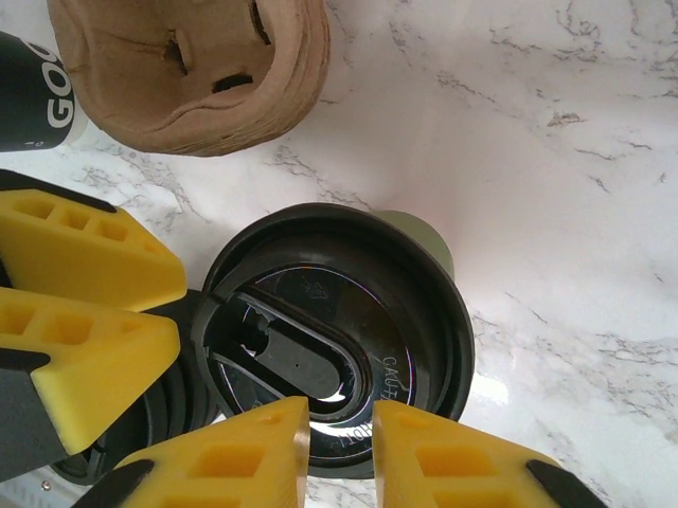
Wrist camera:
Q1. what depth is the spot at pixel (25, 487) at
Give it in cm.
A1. 40.2 cm

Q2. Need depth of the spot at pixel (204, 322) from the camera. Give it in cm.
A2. 11.9 cm

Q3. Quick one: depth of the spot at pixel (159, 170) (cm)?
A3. 27.2 cm

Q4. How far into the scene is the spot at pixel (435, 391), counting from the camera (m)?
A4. 0.113 m

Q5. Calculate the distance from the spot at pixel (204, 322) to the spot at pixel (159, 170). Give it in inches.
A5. 7.4 in

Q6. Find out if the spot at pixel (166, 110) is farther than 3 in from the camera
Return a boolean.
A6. True

